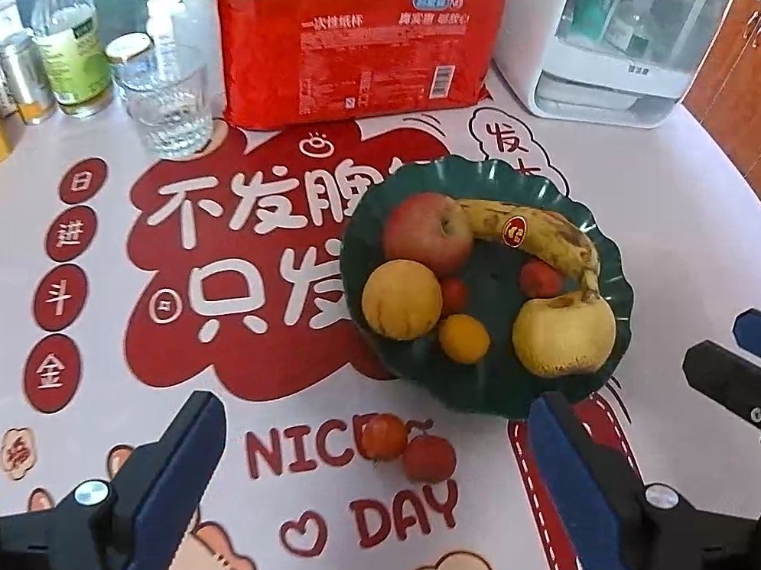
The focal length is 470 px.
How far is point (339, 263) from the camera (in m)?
0.34
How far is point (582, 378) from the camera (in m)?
0.31
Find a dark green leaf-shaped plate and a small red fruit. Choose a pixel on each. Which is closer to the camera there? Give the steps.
Dark green leaf-shaped plate: pixel (499, 387), depth: about 30.9 cm
Small red fruit: pixel (380, 432), depth: about 27.6 cm
Depths: 27.6 < 30.9
Closer: small red fruit
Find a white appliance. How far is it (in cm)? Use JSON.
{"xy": [618, 4], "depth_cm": 40.0}
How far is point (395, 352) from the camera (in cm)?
30.6
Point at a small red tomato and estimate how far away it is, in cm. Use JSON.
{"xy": [427, 457], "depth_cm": 26.3}
